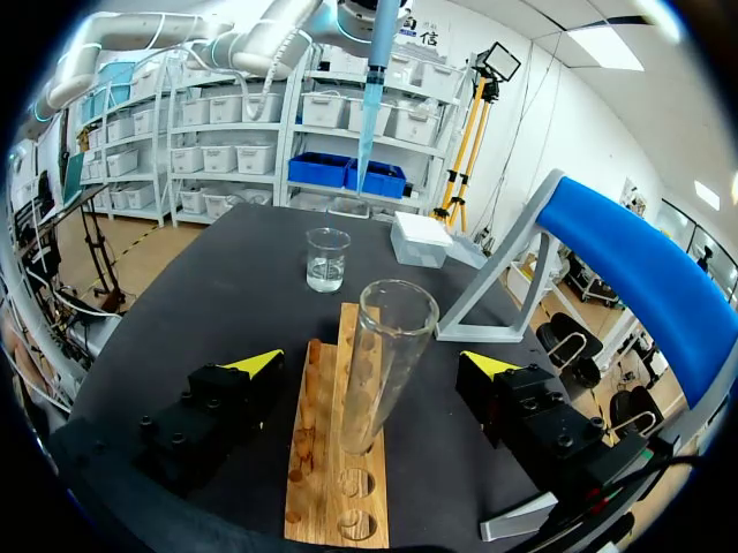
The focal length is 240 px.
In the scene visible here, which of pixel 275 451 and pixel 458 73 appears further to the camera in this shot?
pixel 458 73

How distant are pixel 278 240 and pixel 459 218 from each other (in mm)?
2216

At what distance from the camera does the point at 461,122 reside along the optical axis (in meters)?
1.388

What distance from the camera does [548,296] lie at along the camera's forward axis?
6.885 feet

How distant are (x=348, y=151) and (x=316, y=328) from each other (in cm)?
206.1

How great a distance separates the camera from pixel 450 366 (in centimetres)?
29.5

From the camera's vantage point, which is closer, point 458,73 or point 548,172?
point 458,73

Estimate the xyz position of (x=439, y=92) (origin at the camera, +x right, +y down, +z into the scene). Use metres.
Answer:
(0.457, -1.229, 1.321)

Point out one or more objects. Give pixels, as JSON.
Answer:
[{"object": "clear test tube", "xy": [388, 346]}]

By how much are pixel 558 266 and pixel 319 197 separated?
8.608 ft

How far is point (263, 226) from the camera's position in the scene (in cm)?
51.5

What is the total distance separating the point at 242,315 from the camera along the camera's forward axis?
0.295 meters

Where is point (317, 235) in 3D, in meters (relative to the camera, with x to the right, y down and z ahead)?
(-0.086, -0.051, 0.361)

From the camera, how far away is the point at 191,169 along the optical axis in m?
1.503

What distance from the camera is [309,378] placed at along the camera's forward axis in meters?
0.195

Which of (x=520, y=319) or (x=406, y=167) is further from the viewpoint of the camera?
(x=406, y=167)

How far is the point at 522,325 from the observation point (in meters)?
0.333

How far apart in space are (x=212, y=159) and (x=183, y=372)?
197.0 centimetres
